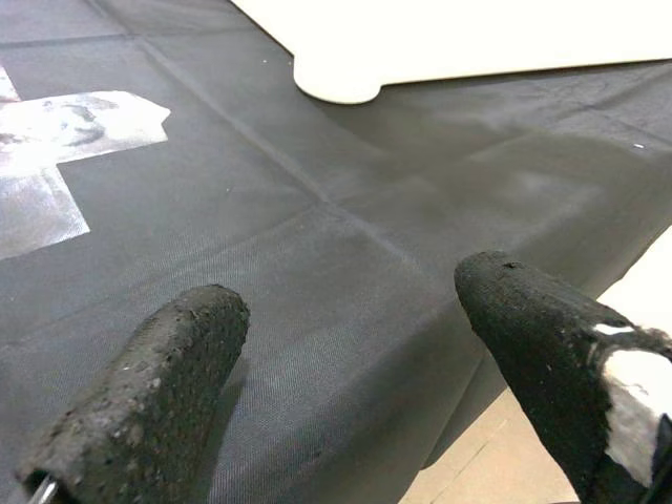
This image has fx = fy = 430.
How far away does the point at (402, 203) sit from the point where this was shot? Reply in plain English.
Its depth is about 188 millimetres.
How far away does the point at (151, 166) sit from the point where this was shot? Reply in plain English.
Its depth is about 176 millimetres.
How far away does the point at (129, 265) sit from the point where this was shot? Reply in plain English.
Its depth is about 137 millimetres.
How far away does the point at (153, 161) sit from the point where this was shot? Reply in plain English.
Its depth is about 179 millimetres.
How far away does the point at (113, 258) sit from the point where this was shot? Reply in plain English.
Its depth is about 138 millimetres.
